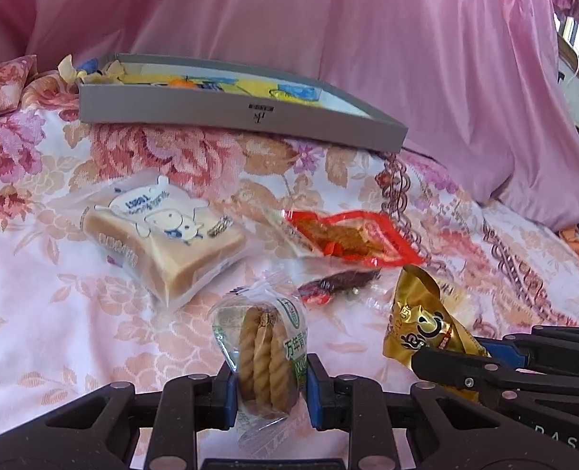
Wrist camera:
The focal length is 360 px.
Now find how far the spot at <198, 118> is from the spot at <412, 117>. Measure in cm. Number only.
46.3

Find the depth of the spot at <283, 120>. Measure in cm. Number only.
32.7

What is the distance between the camera and the spot at <198, 118>? Measure in cm. Number only.
30.0

What distance is the spot at <412, 117> from the camera at? Measure in cm. Number only.
62.2

Roughly how far is the spot at <534, 469> from the spot at <283, 120> in the actual scene? Measure in cm. Number only.
32.4

